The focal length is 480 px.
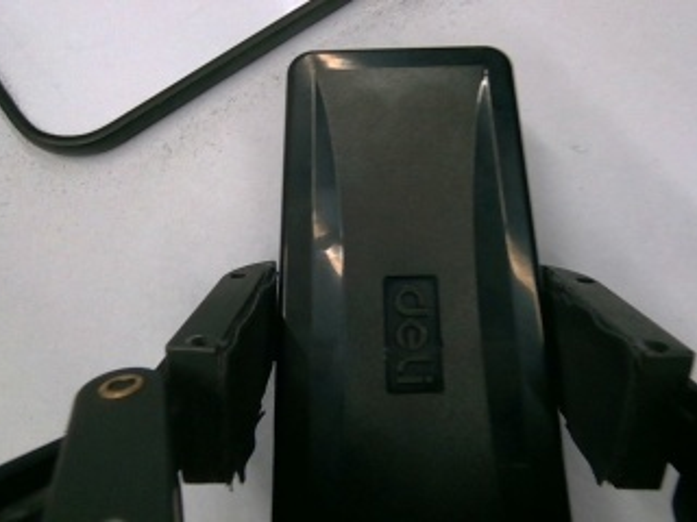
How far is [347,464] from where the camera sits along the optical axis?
74 millimetres

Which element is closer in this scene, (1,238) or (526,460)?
(526,460)

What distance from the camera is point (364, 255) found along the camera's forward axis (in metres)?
0.081

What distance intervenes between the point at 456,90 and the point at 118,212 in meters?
0.090

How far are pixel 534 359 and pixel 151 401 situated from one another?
57 mm

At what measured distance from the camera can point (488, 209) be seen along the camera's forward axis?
3.22 inches

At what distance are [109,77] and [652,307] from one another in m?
0.154

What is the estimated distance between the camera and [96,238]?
0.122 meters

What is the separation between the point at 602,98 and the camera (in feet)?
0.427

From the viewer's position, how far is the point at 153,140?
130 mm

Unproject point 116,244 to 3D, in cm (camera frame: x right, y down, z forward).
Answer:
(-5.9, -0.4, 12.1)

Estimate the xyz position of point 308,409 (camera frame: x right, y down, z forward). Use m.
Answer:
(-0.006, 0.024, 0.076)

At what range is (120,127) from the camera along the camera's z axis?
0.126 metres

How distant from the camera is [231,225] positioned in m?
0.122

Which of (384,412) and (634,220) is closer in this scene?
(384,412)

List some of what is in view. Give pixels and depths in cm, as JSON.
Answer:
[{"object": "black eraser", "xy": [401, 270], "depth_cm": 8.0}]

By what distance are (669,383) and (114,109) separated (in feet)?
0.451
